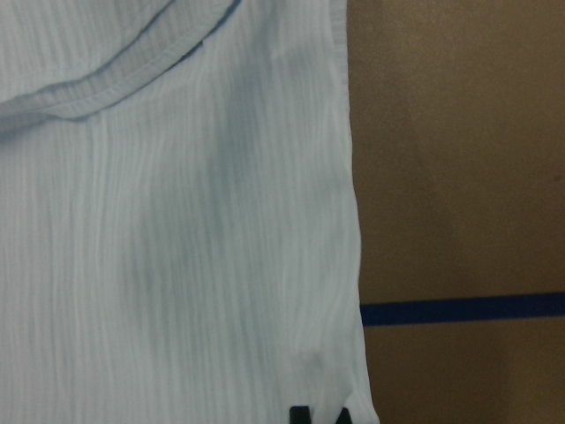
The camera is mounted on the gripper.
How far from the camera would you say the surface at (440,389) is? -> around 172 mm
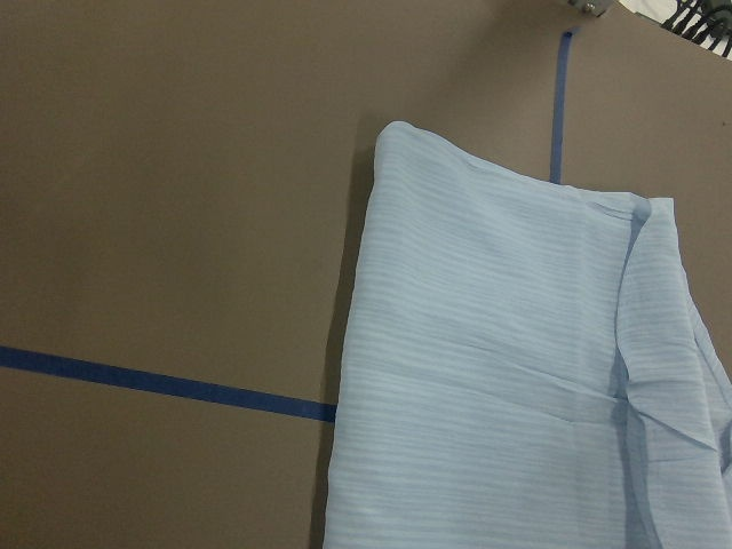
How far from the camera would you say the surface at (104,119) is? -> around 313 mm
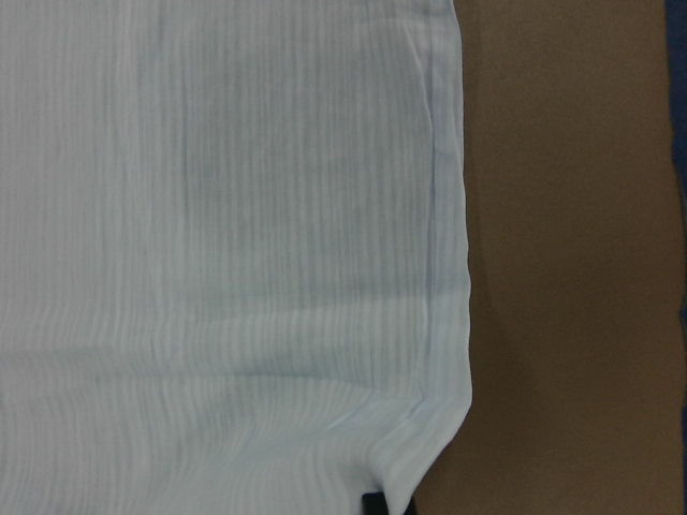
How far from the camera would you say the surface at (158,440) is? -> around 238 mm
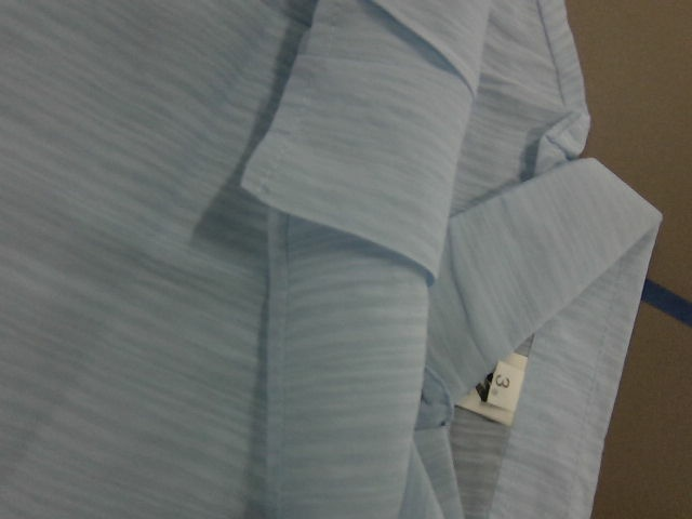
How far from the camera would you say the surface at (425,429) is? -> around 165 mm
